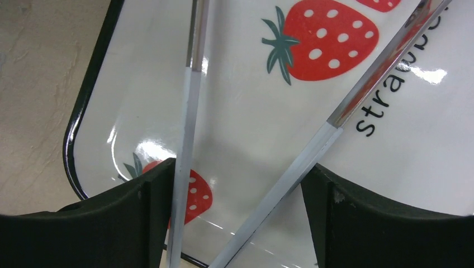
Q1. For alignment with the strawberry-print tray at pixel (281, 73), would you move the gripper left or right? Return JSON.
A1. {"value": "right"}

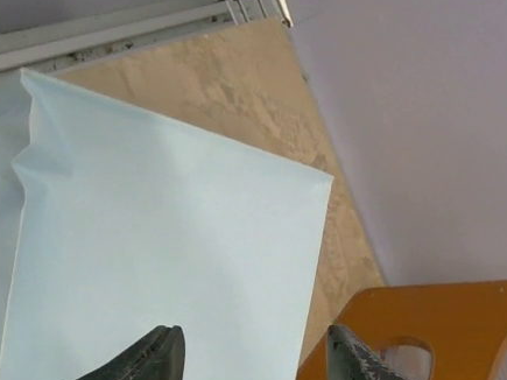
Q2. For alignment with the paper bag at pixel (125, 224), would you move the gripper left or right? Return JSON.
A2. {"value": "left"}

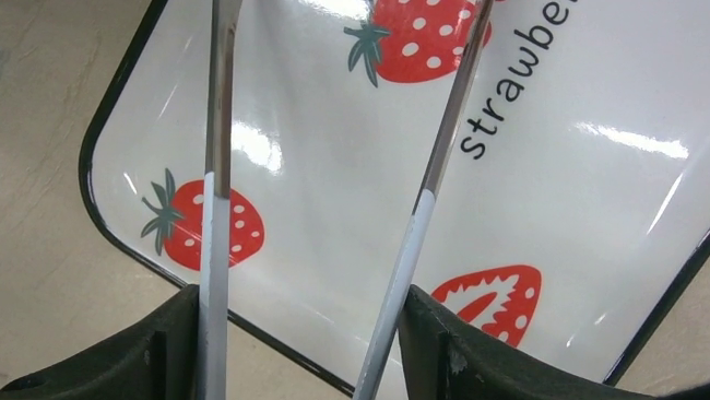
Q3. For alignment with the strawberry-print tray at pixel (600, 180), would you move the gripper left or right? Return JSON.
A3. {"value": "right"}

